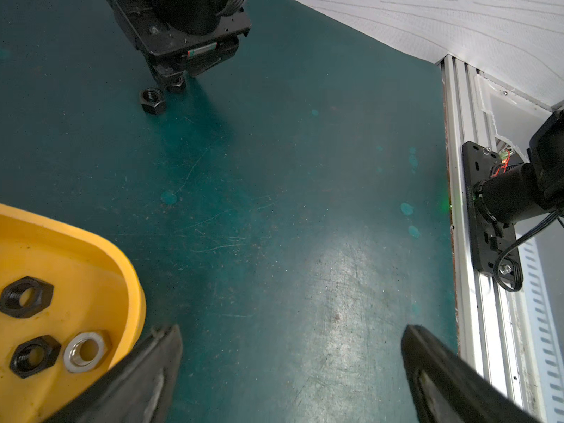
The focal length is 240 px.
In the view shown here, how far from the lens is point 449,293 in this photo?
0.27m

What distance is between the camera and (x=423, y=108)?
37.1 centimetres

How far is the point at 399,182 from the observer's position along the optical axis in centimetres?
30.8

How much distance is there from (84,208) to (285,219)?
7.09 inches

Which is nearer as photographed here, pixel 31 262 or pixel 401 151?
pixel 31 262

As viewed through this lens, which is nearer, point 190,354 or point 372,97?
point 190,354

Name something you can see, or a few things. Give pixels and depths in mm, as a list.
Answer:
- yellow box (66, 234): 151 mm
- silver nut (87, 351): 182 mm

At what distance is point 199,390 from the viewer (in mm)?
191

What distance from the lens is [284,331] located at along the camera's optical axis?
218 millimetres

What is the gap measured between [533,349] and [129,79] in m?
0.55

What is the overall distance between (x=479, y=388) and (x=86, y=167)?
0.964ft

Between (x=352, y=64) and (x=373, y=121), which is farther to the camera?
(x=352, y=64)

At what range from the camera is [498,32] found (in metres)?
0.39

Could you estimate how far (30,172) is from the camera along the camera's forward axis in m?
0.21

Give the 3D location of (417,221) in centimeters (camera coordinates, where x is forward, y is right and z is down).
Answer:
(29.5, 17.4, 1.1)

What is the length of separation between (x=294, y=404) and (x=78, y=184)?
259 millimetres

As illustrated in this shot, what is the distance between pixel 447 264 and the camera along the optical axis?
0.28m

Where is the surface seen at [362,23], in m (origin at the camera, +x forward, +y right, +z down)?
(0.432, 0.152, -0.333)
